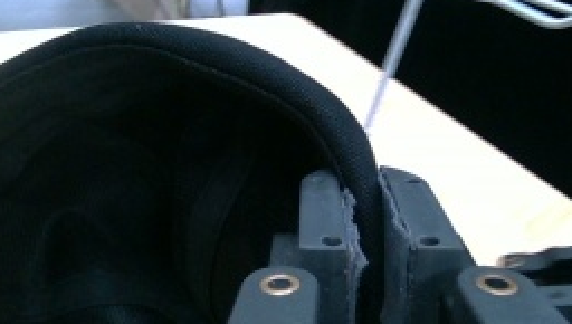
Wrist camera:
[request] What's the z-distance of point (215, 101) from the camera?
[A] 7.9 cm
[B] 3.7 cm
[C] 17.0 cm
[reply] [C] 17.0 cm
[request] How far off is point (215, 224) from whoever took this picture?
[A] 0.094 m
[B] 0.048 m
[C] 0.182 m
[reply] [C] 0.182 m
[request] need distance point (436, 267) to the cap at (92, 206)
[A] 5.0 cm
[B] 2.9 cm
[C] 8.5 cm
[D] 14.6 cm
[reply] [D] 14.6 cm
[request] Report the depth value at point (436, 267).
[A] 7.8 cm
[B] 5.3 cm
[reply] [A] 7.8 cm
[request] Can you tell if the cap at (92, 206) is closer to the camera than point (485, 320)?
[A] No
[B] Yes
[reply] [A] No
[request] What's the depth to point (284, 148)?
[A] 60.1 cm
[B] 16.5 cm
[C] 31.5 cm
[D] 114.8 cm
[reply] [B] 16.5 cm
